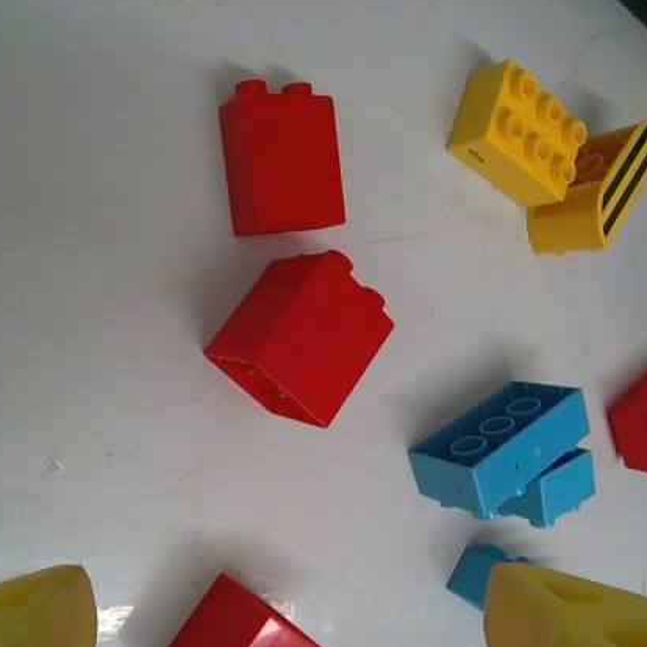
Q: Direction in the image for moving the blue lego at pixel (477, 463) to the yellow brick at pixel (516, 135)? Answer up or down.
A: up
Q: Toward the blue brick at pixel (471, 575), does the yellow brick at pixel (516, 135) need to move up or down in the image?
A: down
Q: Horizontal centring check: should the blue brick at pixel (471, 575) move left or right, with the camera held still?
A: left
